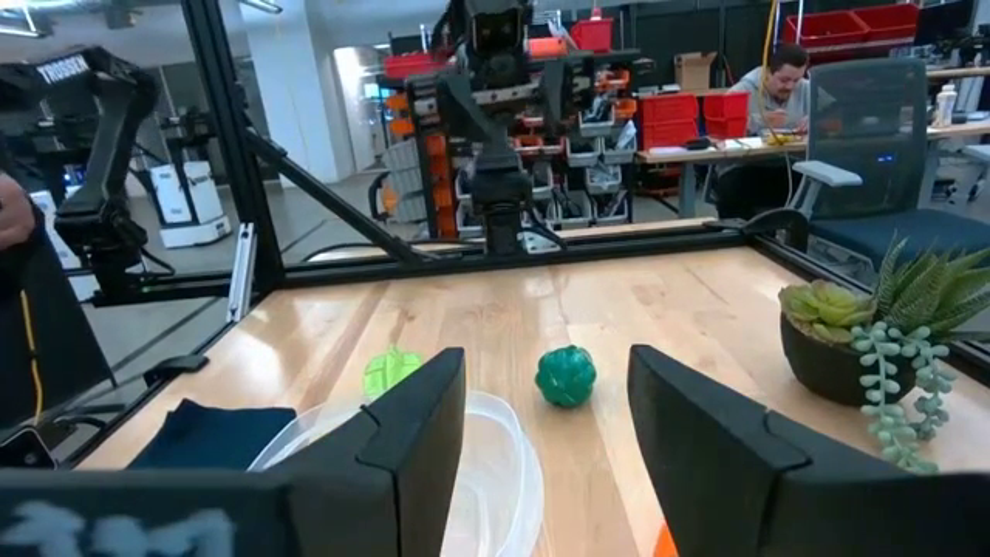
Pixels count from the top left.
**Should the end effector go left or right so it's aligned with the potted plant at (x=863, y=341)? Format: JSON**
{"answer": "right"}

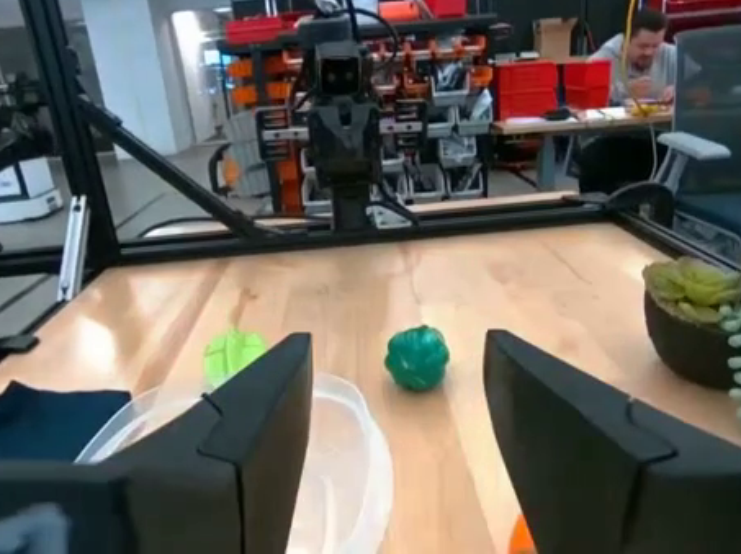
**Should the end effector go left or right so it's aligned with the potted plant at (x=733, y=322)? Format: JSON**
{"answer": "right"}

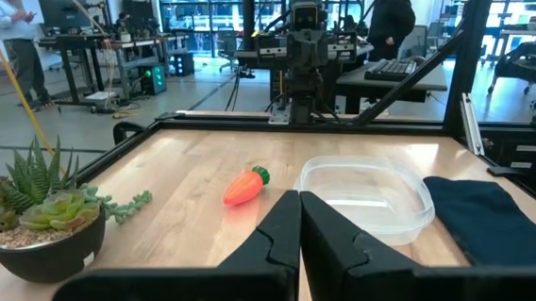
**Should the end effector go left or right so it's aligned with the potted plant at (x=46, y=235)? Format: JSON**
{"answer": "left"}

